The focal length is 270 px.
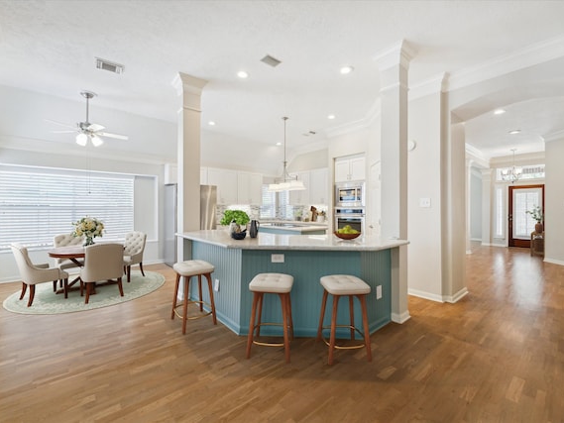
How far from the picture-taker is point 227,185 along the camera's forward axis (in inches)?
283

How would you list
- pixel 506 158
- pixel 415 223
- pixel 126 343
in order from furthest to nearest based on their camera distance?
pixel 506 158, pixel 415 223, pixel 126 343

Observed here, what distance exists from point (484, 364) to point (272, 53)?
12.1 feet

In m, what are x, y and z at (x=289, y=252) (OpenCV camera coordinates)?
(0.08, 0.42, 2.82)

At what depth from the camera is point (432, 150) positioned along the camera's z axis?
12.4 ft

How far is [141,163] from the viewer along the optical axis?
613cm

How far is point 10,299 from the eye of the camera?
386cm

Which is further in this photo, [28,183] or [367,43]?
[28,183]

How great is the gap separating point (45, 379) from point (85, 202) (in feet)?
15.0

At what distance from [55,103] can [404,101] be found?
206 inches

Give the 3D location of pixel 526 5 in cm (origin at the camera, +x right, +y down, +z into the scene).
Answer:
(215, -181, 239)

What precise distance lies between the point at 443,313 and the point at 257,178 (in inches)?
224

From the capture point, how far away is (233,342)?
2661 mm

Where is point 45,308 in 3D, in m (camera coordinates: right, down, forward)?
(-3.06, 1.25, 3.55)

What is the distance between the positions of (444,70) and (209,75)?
10.1ft

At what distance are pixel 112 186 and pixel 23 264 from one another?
2.74 metres

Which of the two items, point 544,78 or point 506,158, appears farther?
point 506,158

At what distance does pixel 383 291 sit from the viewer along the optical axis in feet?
9.93

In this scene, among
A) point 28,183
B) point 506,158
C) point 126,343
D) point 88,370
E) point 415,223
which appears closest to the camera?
point 88,370

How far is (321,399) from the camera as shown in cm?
186

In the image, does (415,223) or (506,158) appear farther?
(506,158)

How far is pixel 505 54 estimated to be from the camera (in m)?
3.16

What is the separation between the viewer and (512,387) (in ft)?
6.46
